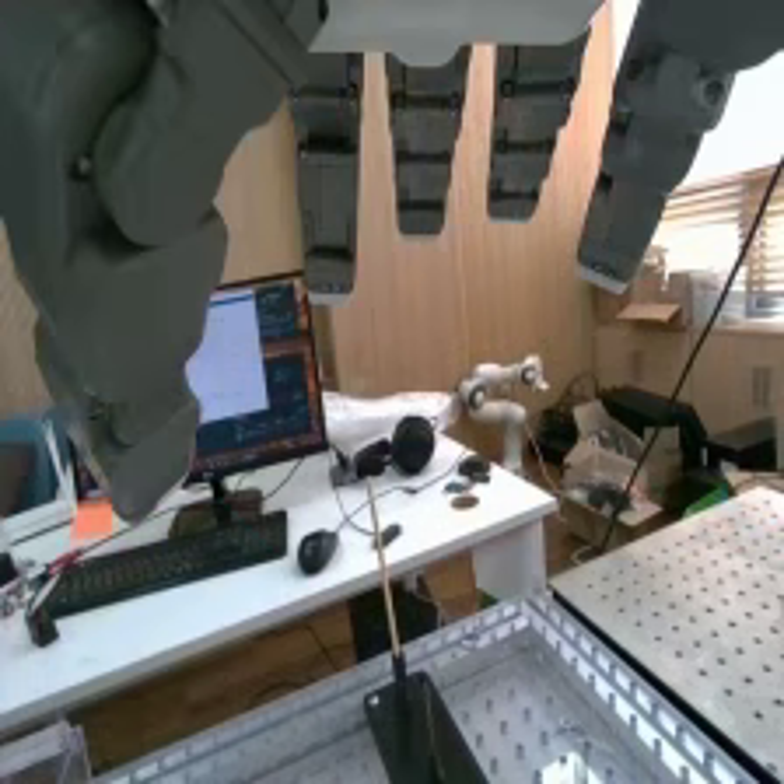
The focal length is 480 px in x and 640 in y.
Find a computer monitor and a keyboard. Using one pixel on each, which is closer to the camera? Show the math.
Computer monitor: at (253, 372), depth ≈ 107.8 cm
Keyboard: at (99, 582), depth ≈ 88.5 cm
Depths: 88.5 < 107.8
Answer: keyboard
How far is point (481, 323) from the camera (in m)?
2.96
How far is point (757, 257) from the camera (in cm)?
254.6
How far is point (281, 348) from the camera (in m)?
1.09
